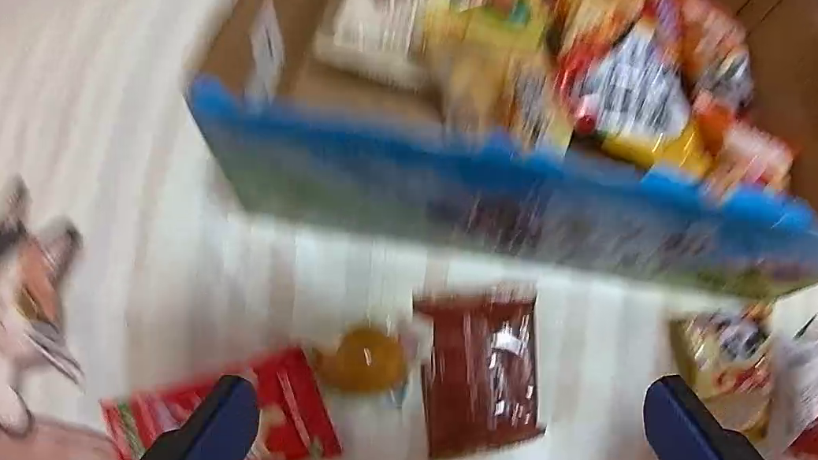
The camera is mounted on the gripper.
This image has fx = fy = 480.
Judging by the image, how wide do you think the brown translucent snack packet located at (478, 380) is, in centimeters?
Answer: 6 centimeters
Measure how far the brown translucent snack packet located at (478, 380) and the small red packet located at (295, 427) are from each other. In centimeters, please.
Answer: 10 centimeters
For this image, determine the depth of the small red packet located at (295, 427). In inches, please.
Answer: 9 inches
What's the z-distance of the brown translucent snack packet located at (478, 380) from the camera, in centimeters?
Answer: 24 centimeters
